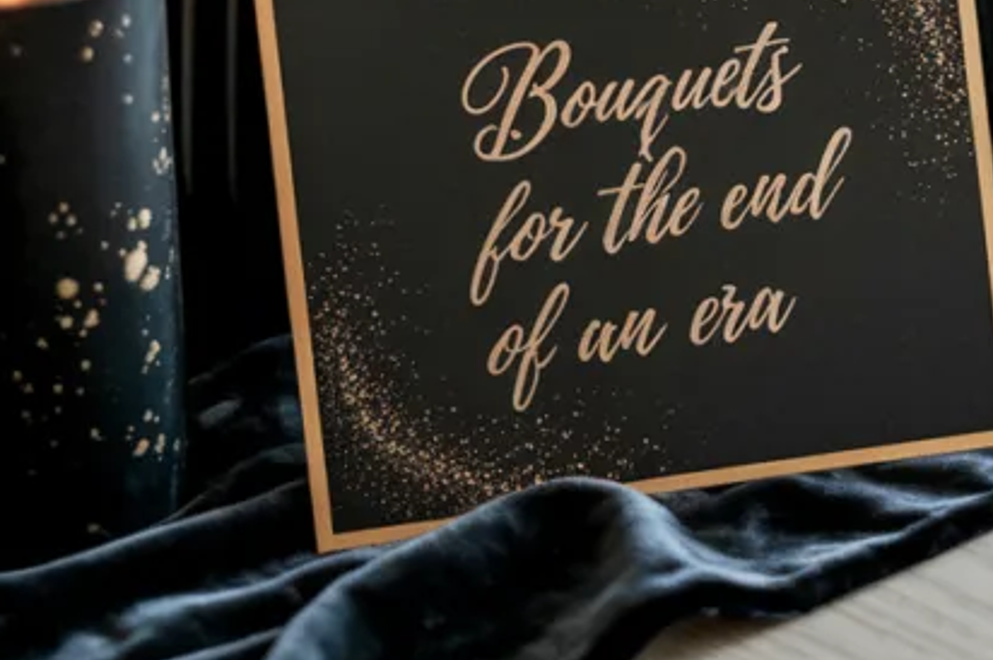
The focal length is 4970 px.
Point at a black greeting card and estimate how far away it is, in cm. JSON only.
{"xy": [637, 198], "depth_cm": 112.5}
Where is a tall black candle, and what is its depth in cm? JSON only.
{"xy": [25, 225], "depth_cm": 106.8}
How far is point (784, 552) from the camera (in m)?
1.121
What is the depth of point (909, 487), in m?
1.145
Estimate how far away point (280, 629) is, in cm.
108.1
